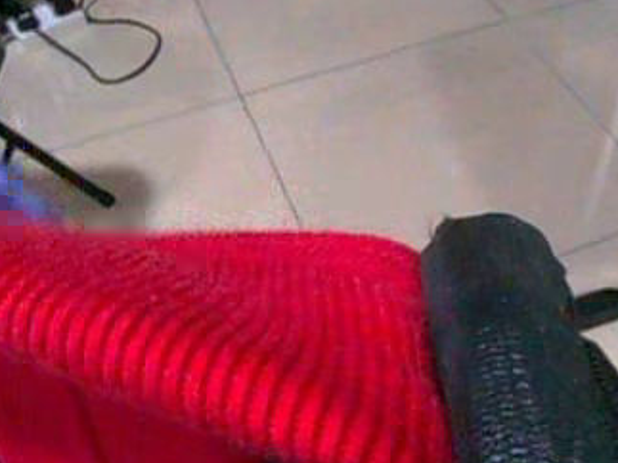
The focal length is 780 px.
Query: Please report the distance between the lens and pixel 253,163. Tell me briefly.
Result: Approximately 1.280 meters.
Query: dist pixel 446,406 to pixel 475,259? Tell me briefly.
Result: That's roughly 0.015 meters.
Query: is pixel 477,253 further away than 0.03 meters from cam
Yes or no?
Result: yes
